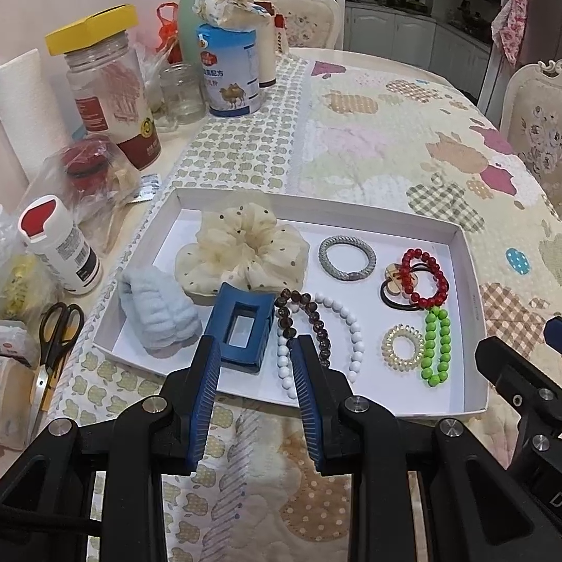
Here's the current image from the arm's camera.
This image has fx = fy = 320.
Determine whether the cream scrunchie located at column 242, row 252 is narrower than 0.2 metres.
yes
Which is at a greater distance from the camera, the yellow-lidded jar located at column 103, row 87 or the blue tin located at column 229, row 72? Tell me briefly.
The blue tin, it's more distant.
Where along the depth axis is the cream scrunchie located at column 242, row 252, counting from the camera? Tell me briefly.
The cream scrunchie located at column 242, row 252 sits about 0.296 metres away.
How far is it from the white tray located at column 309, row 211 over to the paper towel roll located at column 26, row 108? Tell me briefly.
0.383 metres
